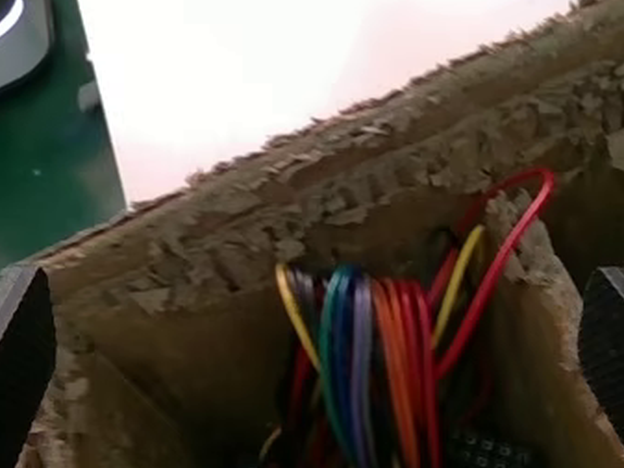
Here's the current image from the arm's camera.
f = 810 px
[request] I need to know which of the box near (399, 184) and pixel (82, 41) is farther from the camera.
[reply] pixel (82, 41)
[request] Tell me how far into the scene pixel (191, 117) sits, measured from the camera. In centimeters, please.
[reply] approx. 68.9 centimeters
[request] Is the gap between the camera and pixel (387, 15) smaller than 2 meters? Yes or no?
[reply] yes
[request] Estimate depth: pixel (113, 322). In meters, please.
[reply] approx. 0.218 meters
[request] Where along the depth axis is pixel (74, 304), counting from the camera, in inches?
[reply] approx. 8.4 inches
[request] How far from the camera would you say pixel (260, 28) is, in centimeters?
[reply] approx. 72.6 centimeters
